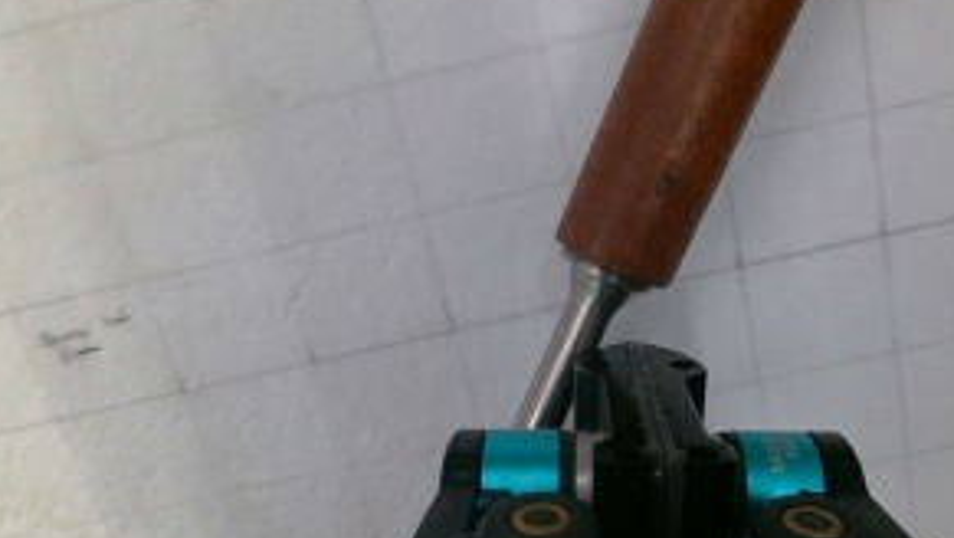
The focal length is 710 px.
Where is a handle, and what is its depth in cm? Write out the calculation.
Pixel: (719, 18)
Endpoints: (620, 83), (736, 138)
Apparent span = √((736 − 620)² + (138 − 83)²) = 128 px
True span ≈ 1.6 cm
Depth = focal length × true span / apparent span = 710 × 1.6 / 128 = 8.9 cm
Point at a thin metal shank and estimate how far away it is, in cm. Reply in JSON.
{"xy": [601, 293], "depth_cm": 9.8}
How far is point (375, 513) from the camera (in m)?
0.127
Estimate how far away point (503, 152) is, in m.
0.111
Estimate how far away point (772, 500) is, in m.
0.066
